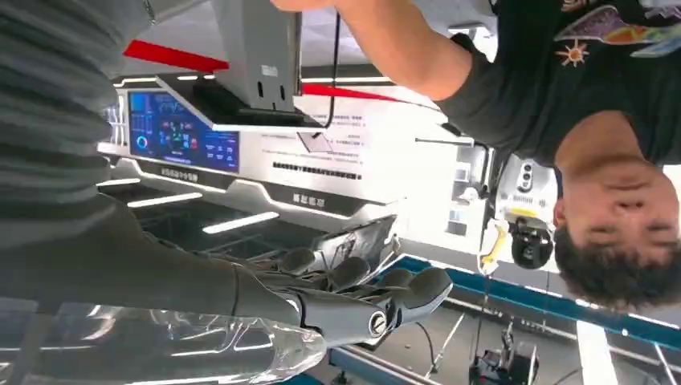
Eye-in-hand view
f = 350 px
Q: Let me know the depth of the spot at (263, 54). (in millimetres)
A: I'd estimate 1070 mm.
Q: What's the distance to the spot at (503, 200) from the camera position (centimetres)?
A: I'd estimate 164.1 cm.
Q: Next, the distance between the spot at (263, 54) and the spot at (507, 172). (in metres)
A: The distance is about 1.211 m.
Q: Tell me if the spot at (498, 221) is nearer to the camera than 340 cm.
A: yep
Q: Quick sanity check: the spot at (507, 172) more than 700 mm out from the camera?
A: yep
